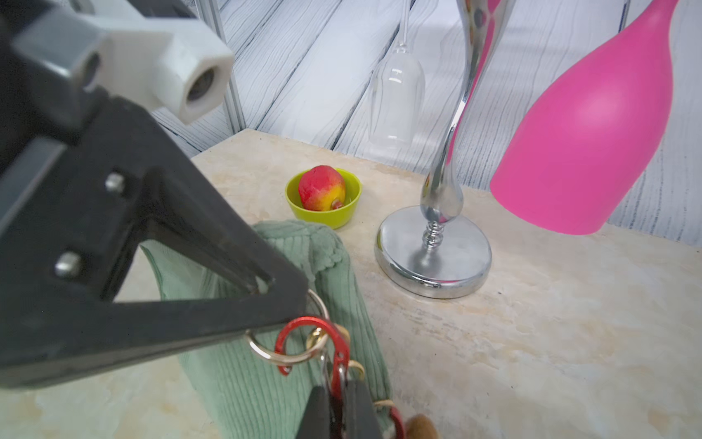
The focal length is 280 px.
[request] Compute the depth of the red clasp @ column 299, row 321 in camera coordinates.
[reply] 93 millimeters
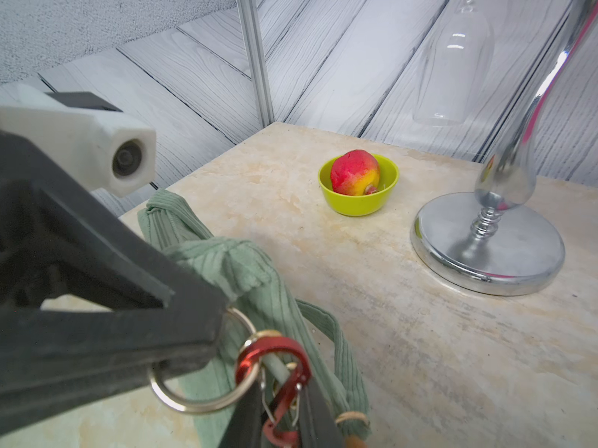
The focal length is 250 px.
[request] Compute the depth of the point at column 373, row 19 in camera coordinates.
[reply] 443 millimeters
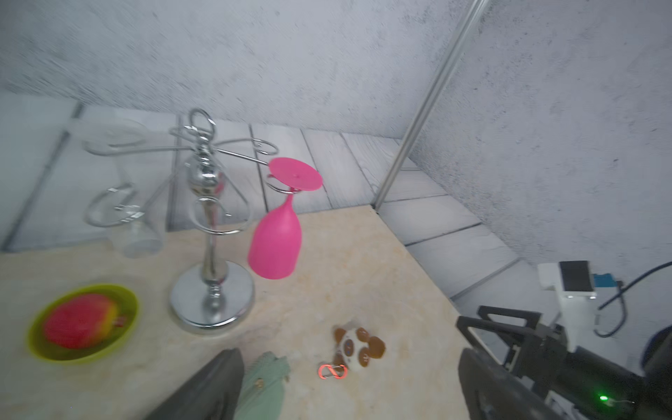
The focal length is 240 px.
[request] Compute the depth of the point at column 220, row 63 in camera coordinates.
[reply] 457 millimeters
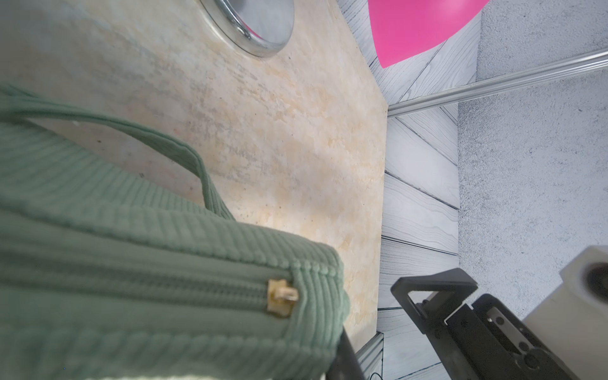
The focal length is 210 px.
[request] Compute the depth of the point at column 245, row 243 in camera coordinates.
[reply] 65 millimeters
